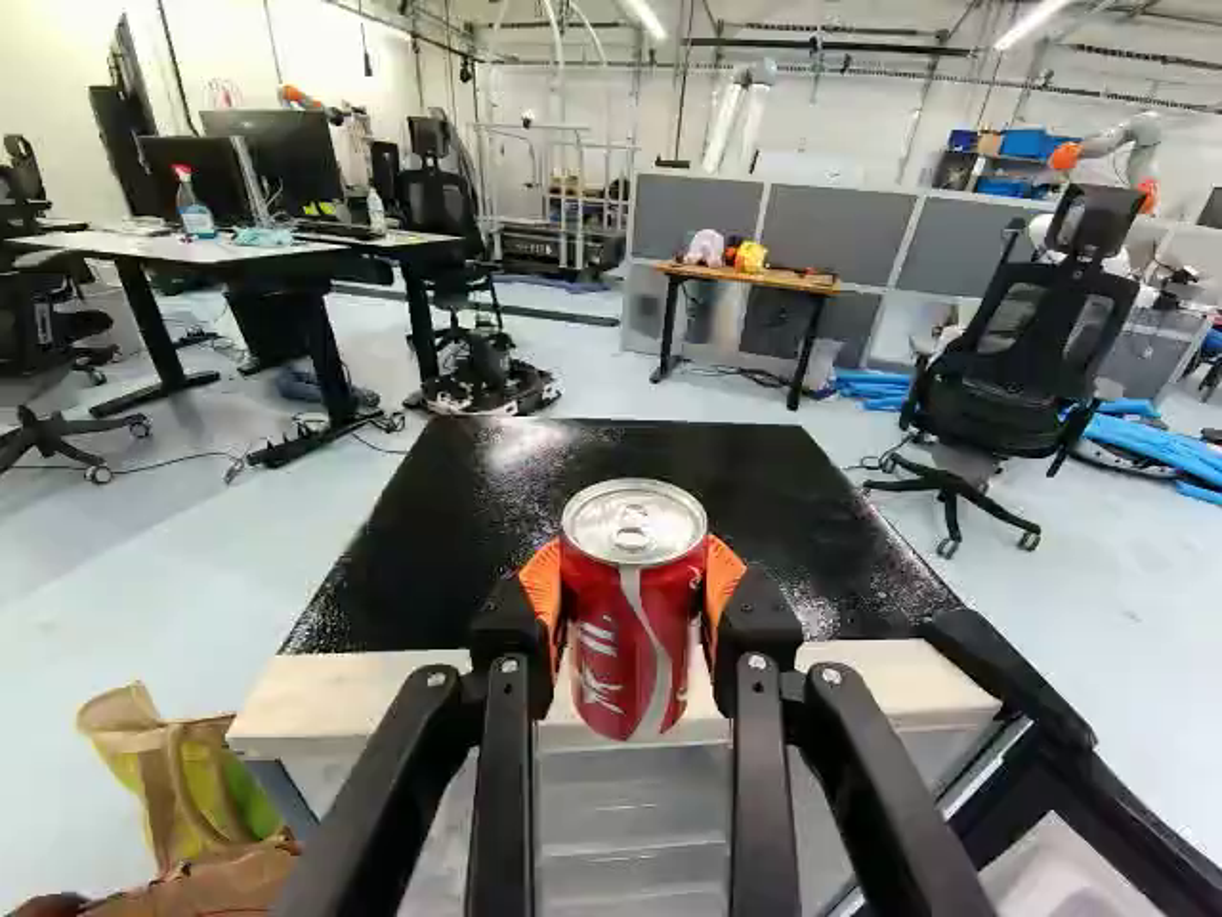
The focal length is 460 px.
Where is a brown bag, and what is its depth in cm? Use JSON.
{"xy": [235, 879], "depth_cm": 52.4}
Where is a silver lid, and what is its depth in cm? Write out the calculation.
Pixel: (625, 520)
Endpoints: (562, 521), (705, 521)
Apparent size = 705 − 562 = 143 px
Physical size ≈ 5.1 cm
Distance = focal length × physical size ÷ apparent size = 460 × 5.1 ÷ 143 = 16.4 cm
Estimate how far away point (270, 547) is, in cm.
144.1
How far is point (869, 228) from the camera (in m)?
2.671
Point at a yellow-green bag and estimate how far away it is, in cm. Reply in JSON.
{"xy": [205, 803], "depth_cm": 74.3}
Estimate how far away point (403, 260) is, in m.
1.801
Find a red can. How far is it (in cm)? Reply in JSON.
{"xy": [617, 619], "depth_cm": 15.5}
